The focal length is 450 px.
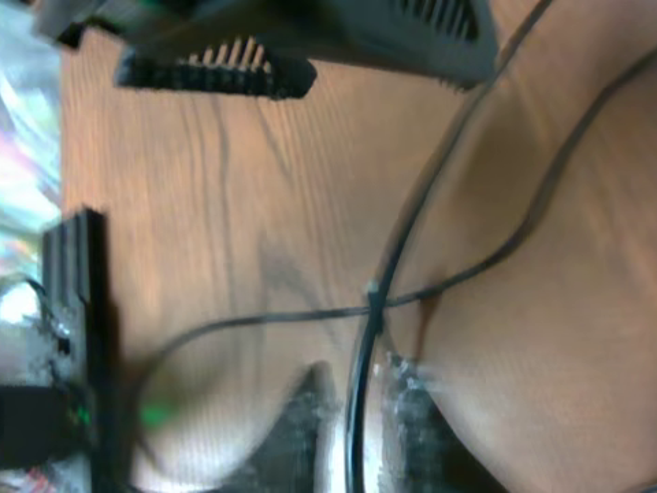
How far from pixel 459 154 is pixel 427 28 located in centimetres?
23.0

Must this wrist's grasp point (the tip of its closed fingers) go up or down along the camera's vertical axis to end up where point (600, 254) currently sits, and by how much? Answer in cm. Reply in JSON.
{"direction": "up", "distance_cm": 3.0}

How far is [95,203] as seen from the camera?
0.480 meters

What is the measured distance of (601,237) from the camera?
0.263 meters

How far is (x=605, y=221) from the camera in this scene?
0.265 m

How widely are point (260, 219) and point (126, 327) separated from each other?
0.156 m

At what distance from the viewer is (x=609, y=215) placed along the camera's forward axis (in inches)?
10.45

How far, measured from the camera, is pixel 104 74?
56.2 centimetres

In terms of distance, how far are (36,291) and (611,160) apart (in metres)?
0.487

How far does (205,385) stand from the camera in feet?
1.140

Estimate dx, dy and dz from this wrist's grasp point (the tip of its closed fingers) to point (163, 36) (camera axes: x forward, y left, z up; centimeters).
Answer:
(0.1, 4.0, 7.9)

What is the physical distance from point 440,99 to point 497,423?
23.8cm

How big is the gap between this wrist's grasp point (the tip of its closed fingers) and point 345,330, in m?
0.220

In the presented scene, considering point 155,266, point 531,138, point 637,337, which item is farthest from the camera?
point 155,266

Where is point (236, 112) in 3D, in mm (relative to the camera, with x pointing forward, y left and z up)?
(438, 90, 131)

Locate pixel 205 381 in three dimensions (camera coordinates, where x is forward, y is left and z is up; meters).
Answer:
(0.348, 0.094, -0.104)

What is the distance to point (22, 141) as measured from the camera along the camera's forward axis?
0.838 m

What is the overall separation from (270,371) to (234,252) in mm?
106

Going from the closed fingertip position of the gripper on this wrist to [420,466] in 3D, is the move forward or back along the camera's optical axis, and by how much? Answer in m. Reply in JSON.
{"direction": "back", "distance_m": 0.027}

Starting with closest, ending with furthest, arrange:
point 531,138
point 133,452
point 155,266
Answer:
point 531,138
point 133,452
point 155,266

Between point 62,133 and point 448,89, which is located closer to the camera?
point 448,89

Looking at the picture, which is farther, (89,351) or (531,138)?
(89,351)

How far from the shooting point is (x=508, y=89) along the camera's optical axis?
32.3cm

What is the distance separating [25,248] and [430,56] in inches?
48.36

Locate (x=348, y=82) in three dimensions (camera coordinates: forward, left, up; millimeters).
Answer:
(391, -18, 145)

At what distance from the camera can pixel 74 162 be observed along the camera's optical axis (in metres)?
0.523
